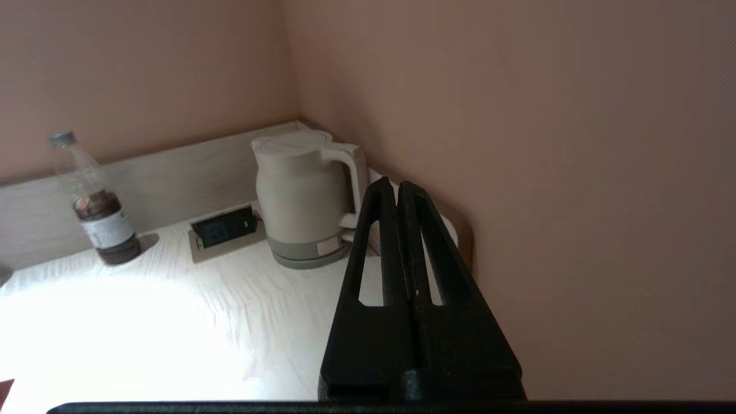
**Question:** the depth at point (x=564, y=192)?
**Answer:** 27.7 cm

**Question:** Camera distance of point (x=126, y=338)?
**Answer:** 49.4 cm

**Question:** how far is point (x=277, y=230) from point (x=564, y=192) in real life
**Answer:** 41.5 cm

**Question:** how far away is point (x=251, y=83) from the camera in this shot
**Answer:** 73.2 cm

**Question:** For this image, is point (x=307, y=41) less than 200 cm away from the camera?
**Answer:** Yes

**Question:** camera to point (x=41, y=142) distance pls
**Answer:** 61.9 cm

